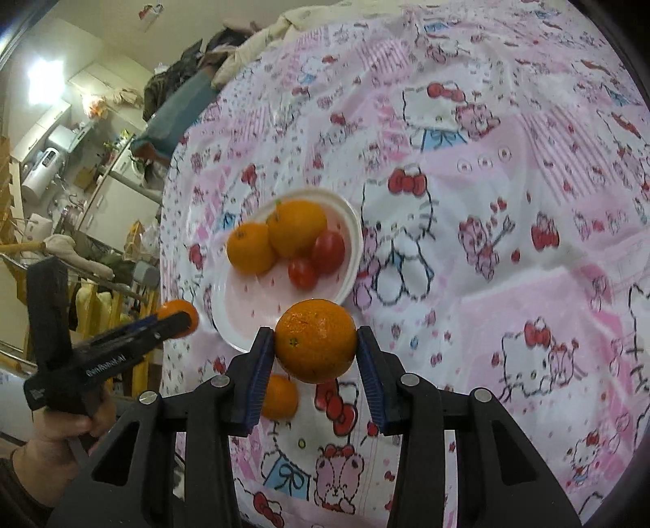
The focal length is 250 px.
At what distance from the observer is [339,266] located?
0.237m

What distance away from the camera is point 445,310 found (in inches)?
6.71

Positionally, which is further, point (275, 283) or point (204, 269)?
point (204, 269)

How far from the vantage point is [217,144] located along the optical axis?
475 mm

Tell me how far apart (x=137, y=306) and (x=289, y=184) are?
2.139 meters

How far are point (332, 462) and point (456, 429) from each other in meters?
0.144

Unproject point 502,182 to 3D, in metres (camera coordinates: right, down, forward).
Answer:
(0.160, -0.075, 0.160)

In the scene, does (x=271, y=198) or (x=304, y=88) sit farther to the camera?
(x=304, y=88)

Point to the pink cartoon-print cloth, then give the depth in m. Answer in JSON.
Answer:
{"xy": [508, 244], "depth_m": 0.152}

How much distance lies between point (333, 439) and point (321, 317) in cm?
13.2

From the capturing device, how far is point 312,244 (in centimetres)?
24.5

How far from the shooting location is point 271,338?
4.33 inches

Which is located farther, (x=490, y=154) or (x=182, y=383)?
(x=182, y=383)

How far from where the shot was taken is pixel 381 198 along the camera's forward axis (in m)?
0.232

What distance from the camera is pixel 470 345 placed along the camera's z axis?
146mm

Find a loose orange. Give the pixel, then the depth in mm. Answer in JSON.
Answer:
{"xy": [280, 396], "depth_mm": 198}

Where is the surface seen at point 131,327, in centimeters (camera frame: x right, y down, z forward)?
(-18.0, 5.6, 19.3)

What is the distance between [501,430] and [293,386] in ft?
0.607

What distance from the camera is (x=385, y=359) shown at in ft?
0.297
